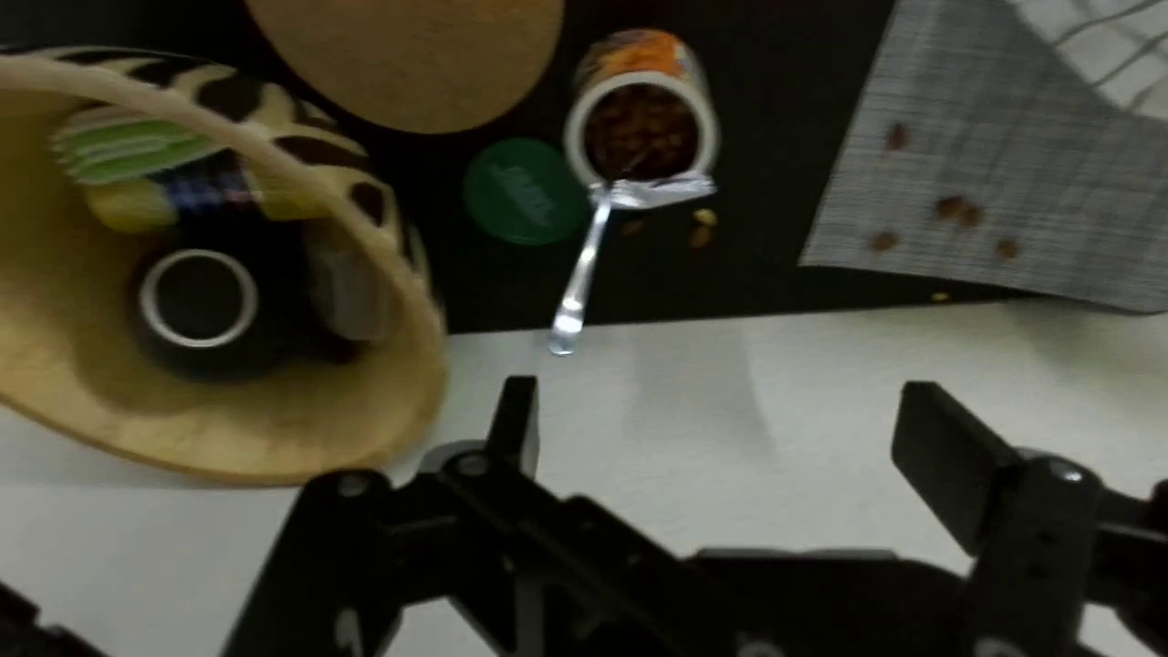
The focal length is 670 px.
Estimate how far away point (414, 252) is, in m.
0.373
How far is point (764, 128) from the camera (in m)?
0.440
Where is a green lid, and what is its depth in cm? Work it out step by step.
Position in the image: (526, 192)
Endpoints: (488, 146), (554, 242)
Size in pixels = √((554 − 488)² + (242 − 146)²) = 116 px
Physical size ≈ 8.4 cm
Distance from the camera = focal length × physical size / size in pixels = 670 × 8.4 / 116 = 48.5 cm
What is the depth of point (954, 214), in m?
0.480
